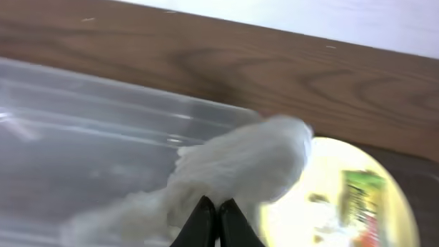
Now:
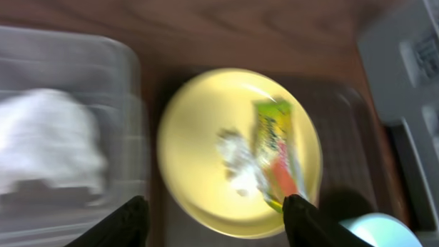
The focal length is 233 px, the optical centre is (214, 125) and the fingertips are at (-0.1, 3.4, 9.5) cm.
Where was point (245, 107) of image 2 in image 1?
[336, 175]
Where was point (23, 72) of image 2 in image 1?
[173, 123]
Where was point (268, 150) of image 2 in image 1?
[357, 222]
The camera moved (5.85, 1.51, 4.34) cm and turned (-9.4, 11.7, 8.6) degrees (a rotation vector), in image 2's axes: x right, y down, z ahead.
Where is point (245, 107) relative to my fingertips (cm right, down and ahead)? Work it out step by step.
Match in image 1: (336, 175)
Lens distortion: small
Without the rotation = (336, 175) rotated by (9.4, -11.7, -8.6) degrees = (282, 120)
Disparity in x = 282 − 245 = 37 px
Pixels from centre = 282 − 214 = 68 px
Depth = (focal length × move right − pixels from centre × move ahead) / disparity = (233 × 5.85 − 68 × 4.34) / 37 = (1363.05 − 295.12) / 37 = 1067.93 / 37 = 28.9 cm
Right of the camera = (x − centre x) × depth / focal length = (245 − 214) × 28.9 / 233 = 3.8 cm
Down from the camera = (y − centre y) × depth / focal length = (107 − 125) × 28.9 / 233 = -2.2 cm
From the fingertips = (right, down, depth) − fingertips = (3.8, -2.2, 28.9) − (-0.1, 3.4, 9.5) = (3.9, -5.6, 19.4) cm
Between the fingers? no
